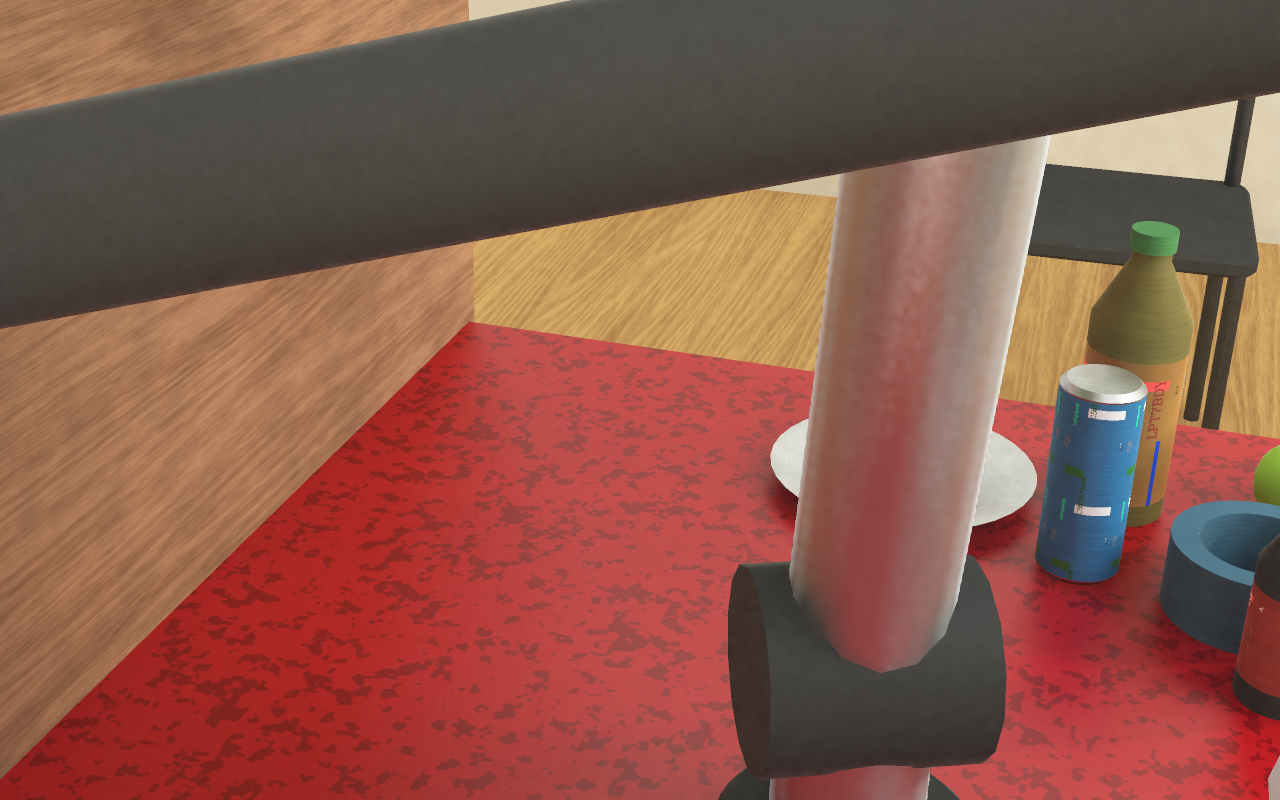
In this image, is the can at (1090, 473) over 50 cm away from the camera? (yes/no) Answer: Yes.
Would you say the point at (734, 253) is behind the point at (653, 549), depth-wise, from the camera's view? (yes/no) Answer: Yes.
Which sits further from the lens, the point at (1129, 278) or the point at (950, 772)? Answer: The point at (1129, 278).
